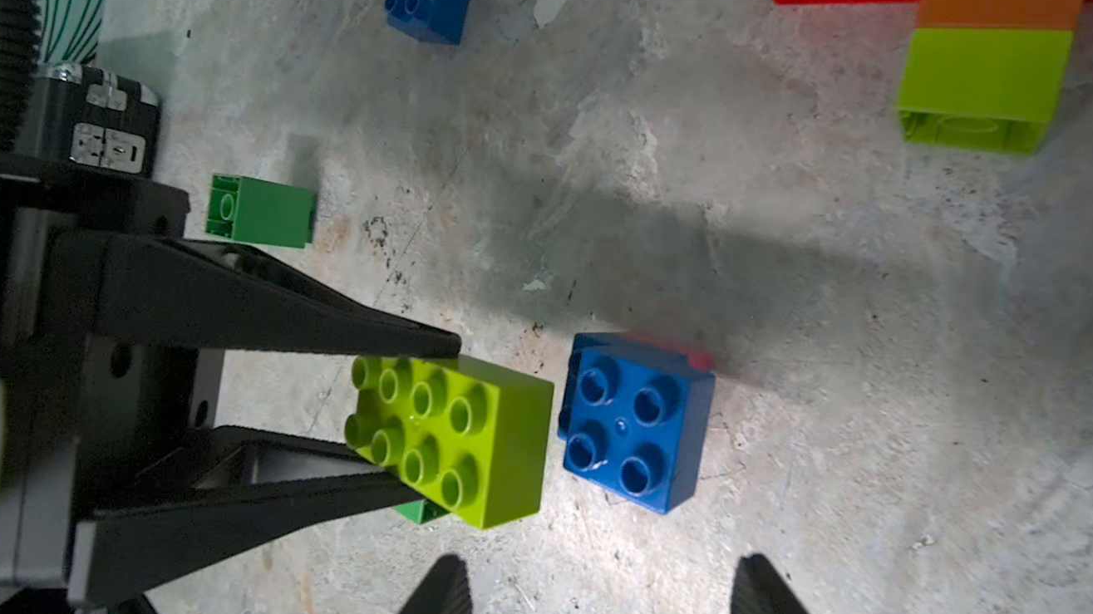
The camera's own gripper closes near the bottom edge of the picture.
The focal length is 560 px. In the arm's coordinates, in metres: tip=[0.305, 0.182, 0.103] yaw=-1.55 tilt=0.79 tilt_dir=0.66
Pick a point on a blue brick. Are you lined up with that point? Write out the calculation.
Blue brick: at (636, 424)
Spot straight below the gripper: (754, 477)
Gap right in the picture ≈ -0.017 m
Gap up in the picture ≈ 0.019 m
Picture right, in the arm's axes = (cos(yaw), sin(yaw)) = (cos(-1.55), sin(-1.55)) = (0.021, -1.000)
Picture up, in the arm's axes = (-sin(yaw), cos(yaw)) = (1.000, 0.021)
Move = gap right × picture right + gap up × picture up = -0.017 × (0.021, -1.000) + 0.019 × (1.000, 0.021) = (0.019, 0.017) m
Goal = tip + move = (0.305, 0.182) + (0.019, 0.017) = (0.324, 0.199) m
Distance to move = √(0.019² + 0.017²) = 0.025 m
Lined up (within 0.02 m)? 0.025 ≥ 0.02, so no
